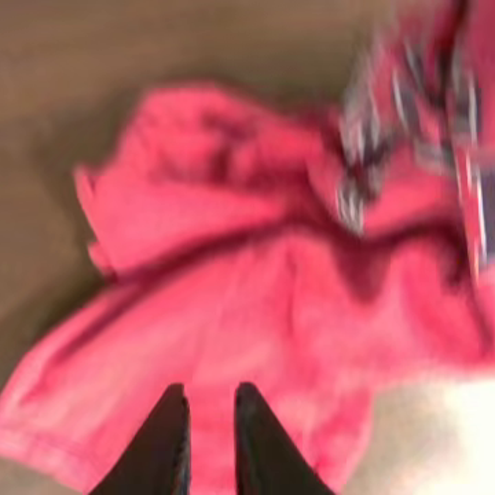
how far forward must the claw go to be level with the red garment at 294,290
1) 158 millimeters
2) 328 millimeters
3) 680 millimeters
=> 1
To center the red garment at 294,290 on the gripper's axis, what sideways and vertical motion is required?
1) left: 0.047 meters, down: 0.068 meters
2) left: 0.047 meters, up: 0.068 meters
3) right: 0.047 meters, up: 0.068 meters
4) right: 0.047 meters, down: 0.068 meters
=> 4
